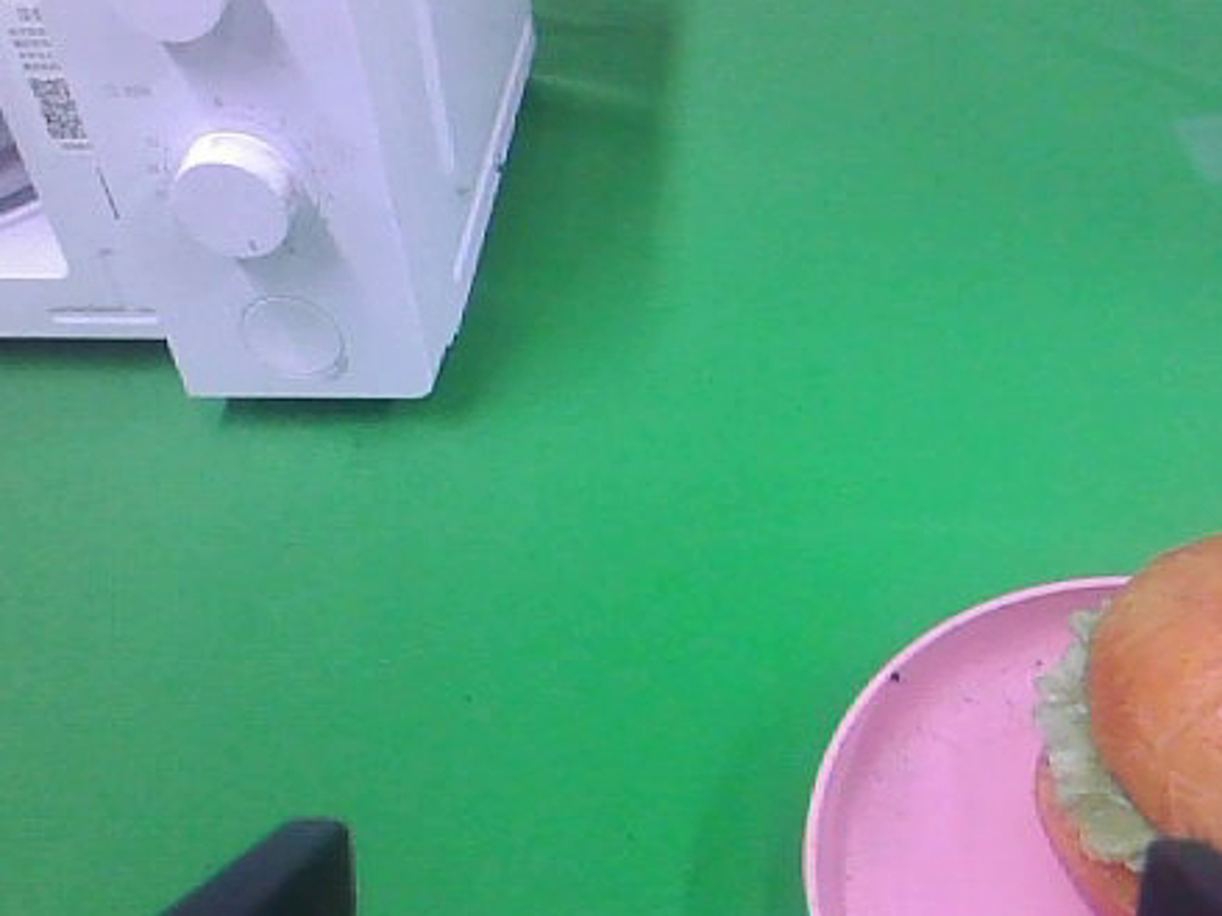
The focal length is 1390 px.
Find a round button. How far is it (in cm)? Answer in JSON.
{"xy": [290, 335], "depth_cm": 49.6}
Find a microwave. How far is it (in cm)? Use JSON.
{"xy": [229, 154], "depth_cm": 43.4}
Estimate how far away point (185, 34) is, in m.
0.40
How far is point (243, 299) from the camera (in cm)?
48.5
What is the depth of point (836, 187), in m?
0.64
